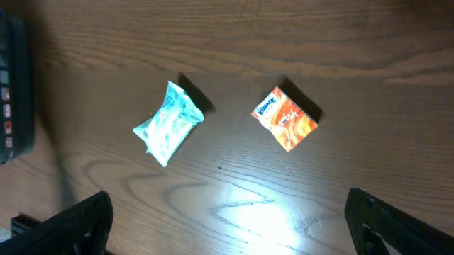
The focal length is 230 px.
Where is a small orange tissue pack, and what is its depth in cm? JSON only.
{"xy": [279, 114], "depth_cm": 29.5}
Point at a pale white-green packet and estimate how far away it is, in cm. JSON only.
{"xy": [163, 131], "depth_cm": 36.8}
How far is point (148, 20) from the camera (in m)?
0.401
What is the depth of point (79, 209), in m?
0.077
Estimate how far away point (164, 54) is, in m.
0.392
